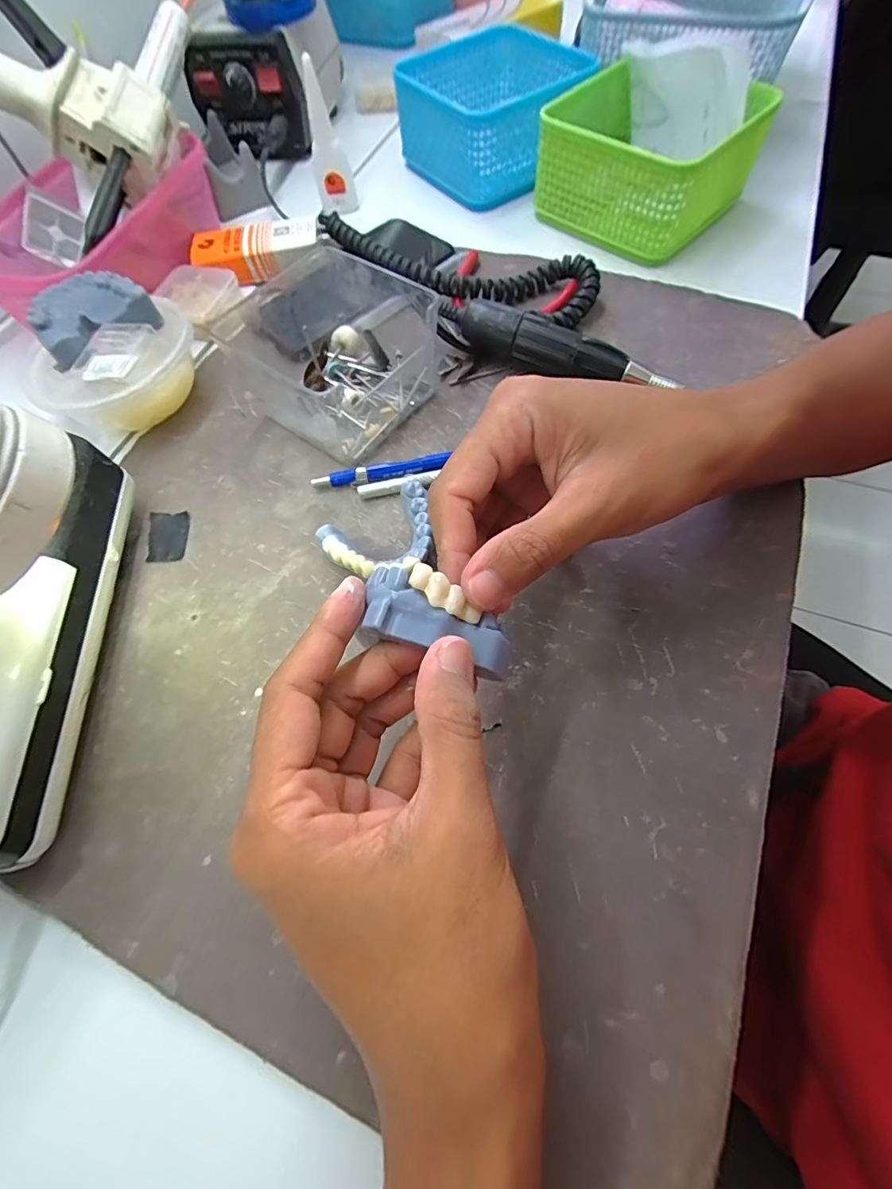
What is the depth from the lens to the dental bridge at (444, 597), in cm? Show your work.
Edge pixels: (408, 568), (479, 621)
Actual size across the view ≈ 3.1 cm
Size in pixels = sqrt((479 - 408)^2 + (621 - 568)^2) = 89 px
Focal length ≈ 470 px
Distance from the camera = focal length * actual size / size in pixels = 470 * 3.1 / 89 = 16.4 cm
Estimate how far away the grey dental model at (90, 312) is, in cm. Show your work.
Edge pixels: (37, 338), (144, 289)
Actual size across the view ≈ 7.2 cm
Size in pixels = sqrt((144 - 37)^2 + (338 - 289)^2) = 118 px
Distance from the camera = focal length * actual size / size in pixels = 470 * 7.2 / 118 = 28.7 cm
